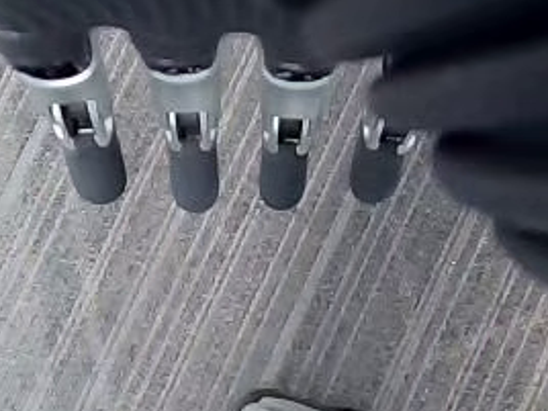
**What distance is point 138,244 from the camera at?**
0.572 m

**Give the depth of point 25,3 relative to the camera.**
0.089 m

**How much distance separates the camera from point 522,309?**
0.562 m

